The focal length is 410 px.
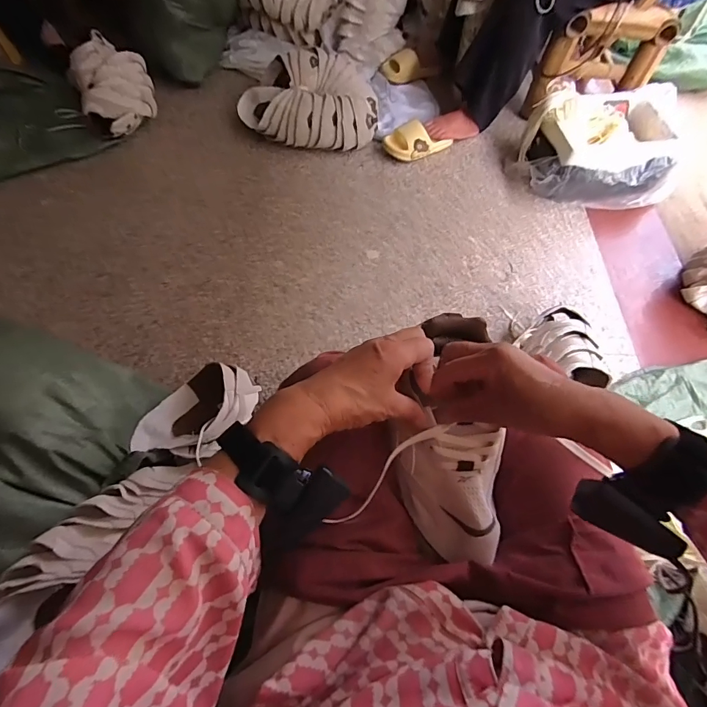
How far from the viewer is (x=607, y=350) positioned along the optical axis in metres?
0.98

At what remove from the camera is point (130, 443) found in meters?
0.75

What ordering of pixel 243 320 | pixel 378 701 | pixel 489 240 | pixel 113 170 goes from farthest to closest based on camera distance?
pixel 113 170 > pixel 489 240 > pixel 243 320 > pixel 378 701

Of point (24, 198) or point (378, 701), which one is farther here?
point (24, 198)

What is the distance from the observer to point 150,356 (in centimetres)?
91.2

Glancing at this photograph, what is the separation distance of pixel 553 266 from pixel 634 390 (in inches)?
14.95

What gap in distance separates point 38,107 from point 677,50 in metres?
2.38

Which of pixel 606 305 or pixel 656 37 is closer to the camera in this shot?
pixel 606 305

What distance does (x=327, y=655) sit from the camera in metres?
0.30

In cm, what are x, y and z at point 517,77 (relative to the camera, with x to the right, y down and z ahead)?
(49.4, -83.2, 123.0)

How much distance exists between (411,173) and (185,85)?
89.2 centimetres

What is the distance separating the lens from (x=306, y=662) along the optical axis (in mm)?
296

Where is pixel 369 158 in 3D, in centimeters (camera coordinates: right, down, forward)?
(5.0, -61.3, 128.2)

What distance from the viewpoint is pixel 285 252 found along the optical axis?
1.10 metres

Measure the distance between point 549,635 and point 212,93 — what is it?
5.613 ft

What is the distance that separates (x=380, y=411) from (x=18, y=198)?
136.4 centimetres

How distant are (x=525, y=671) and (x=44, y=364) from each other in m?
0.74

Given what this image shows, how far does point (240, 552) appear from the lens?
0.861ft

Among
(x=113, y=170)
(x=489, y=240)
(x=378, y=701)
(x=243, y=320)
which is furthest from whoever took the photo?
(x=113, y=170)

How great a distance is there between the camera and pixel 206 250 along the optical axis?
3.536 feet

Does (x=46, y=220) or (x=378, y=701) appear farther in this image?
(x=46, y=220)

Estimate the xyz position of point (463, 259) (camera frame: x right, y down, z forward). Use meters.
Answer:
(0.296, -0.253, 1.098)

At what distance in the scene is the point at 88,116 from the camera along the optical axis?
120.8 centimetres
